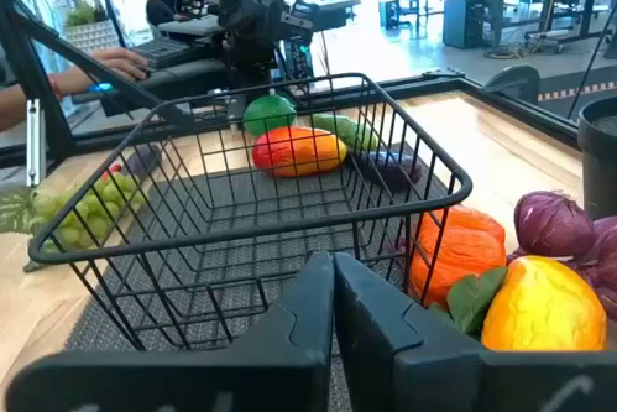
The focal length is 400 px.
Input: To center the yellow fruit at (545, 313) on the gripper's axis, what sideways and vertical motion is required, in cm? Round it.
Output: 12 cm right, 7 cm down
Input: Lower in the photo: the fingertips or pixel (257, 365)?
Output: pixel (257, 365)
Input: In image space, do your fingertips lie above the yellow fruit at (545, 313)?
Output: yes
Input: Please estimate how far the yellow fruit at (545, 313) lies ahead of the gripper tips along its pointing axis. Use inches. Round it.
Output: 3 in
